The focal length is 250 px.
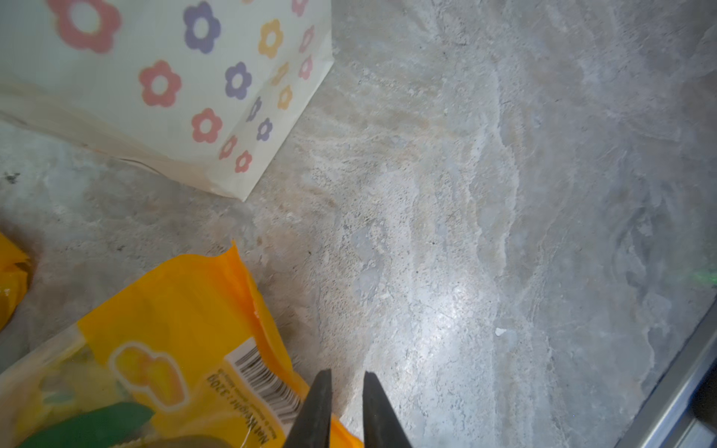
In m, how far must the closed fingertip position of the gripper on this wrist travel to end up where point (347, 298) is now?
0.076

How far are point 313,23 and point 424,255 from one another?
14.2 centimetres

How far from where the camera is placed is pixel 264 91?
127mm

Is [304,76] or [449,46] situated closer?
[304,76]

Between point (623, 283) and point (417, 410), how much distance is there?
0.159m

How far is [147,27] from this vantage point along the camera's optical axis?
0.072m

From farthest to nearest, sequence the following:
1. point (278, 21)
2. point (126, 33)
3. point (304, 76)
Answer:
1. point (304, 76)
2. point (278, 21)
3. point (126, 33)

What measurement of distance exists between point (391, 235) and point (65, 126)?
0.502 ft

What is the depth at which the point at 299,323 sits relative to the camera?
0.169 meters

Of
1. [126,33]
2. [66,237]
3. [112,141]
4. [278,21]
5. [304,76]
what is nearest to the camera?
[126,33]

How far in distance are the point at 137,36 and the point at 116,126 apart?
0.088 feet

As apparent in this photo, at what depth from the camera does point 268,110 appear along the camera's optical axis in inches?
5.45

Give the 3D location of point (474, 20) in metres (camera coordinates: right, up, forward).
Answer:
(0.090, 0.142, 0.175)

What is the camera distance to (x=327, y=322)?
169 millimetres

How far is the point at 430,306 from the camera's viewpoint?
16.9 centimetres

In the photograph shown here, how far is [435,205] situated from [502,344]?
97 mm

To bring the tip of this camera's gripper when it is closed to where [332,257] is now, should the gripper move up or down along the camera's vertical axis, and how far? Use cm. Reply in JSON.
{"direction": "up", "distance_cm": 3.8}

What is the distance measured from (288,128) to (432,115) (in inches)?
3.91

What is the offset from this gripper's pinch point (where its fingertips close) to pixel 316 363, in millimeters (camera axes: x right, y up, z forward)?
(-19, -27, 74)

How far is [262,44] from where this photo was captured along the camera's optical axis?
0.359ft

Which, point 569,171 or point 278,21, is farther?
point 569,171

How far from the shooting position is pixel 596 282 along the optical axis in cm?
16.7

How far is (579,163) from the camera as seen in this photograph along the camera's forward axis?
17.1 cm

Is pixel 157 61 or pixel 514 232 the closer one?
pixel 157 61

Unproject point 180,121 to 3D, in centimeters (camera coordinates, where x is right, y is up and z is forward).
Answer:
(-6.4, 4.2, 9.7)

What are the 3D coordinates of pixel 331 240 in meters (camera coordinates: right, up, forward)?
(-0.010, -0.002, 0.171)

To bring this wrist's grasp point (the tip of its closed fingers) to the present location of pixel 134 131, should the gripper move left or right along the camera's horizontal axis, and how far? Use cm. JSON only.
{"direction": "left", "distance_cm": 7.2}
